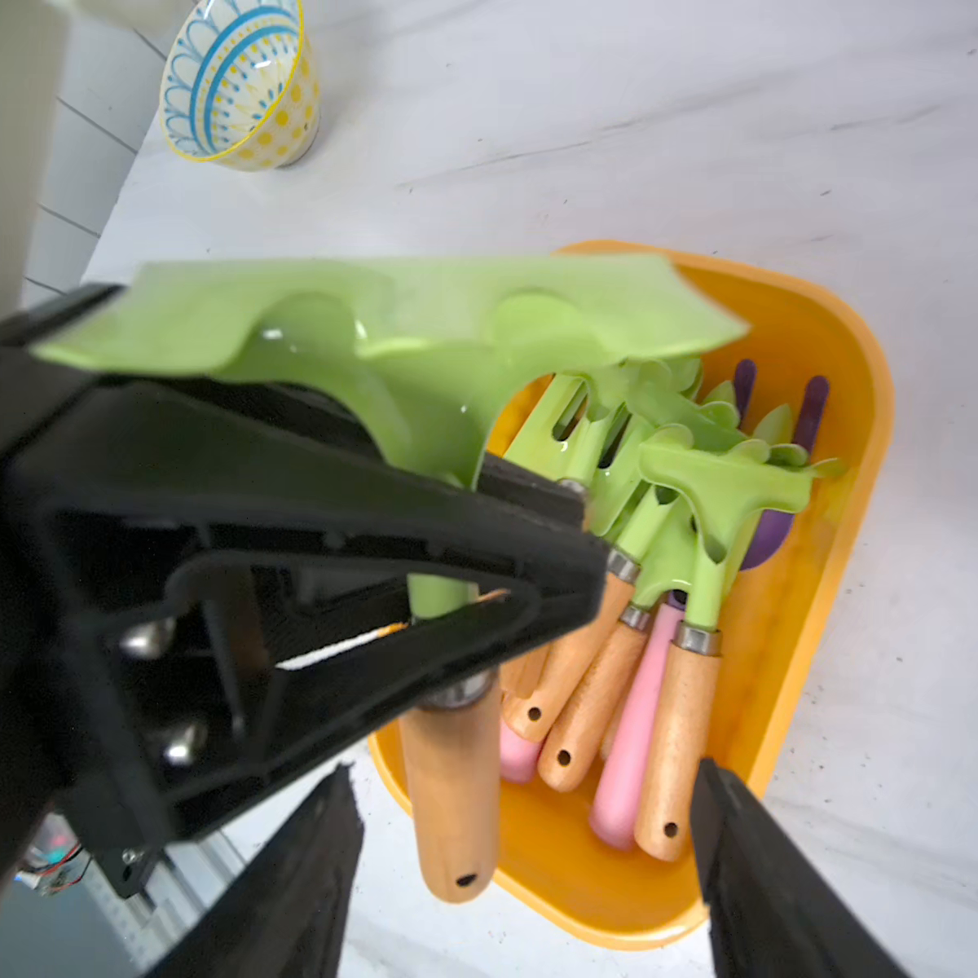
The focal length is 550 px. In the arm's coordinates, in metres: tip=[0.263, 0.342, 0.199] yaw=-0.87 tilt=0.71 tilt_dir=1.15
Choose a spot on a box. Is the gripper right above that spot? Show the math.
Box: at (860, 475)
Spot straight below the gripper: (669, 665)
Offset right in the picture ~ 0.076 m
Offset up in the picture ~ 0.071 m
Picture right, in the arm's axes = (cos(yaw), sin(yaw)) = (cos(-0.87), sin(-0.87)) = (0.645, -0.764)
Picture up, in the arm's axes = (-sin(yaw), cos(yaw)) = (0.764, 0.645)
Move = offset right * picture right + offset up * picture up = 0.076 * (0.645, -0.764) + 0.071 * (0.764, 0.645) = (0.103, -0.012) m
New position = tip + move = (0.263, 0.342) + (0.103, -0.012) = (0.366, 0.330) m
Length of the move = sqrt(0.103**2 + (-0.012)**2) = 0.104 m
Lined up (within 0.02 m)? 0.104 >= 0.02, so no
